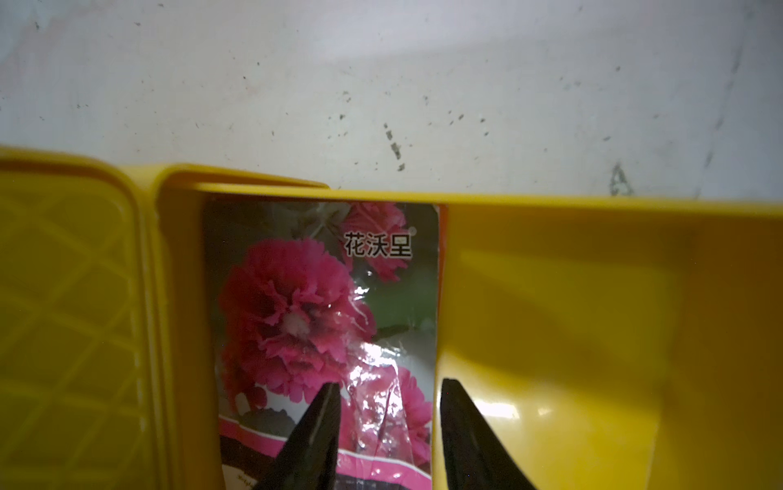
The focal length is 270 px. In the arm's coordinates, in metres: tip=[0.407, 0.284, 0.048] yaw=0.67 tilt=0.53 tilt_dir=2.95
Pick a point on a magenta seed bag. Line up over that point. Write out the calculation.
Magenta seed bag: pixel (322, 274)
Spot straight below the gripper: (402, 374)
Offset right in the picture ≈ -0.033 m
Offset up in the picture ≈ 0.036 m
Picture right, in the arm's axes = (cos(yaw), sin(yaw)) = (cos(0.67), sin(0.67)) = (0.784, 0.621)
Picture up, in the arm's axes = (-sin(yaw), cos(yaw)) = (-0.621, 0.784)
Move = offset right × picture right + offset up × picture up = -0.033 × (0.784, 0.621) + 0.036 × (-0.621, 0.784) = (-0.048, 0.008) m
Goal = tip + move = (0.407, 0.284) + (-0.048, 0.008) = (0.359, 0.292) m
Length of the move = √((-0.048)² + 0.008²) = 0.049 m
Already lined up (within 0.02 m)? 0.049 ≥ 0.02, so no
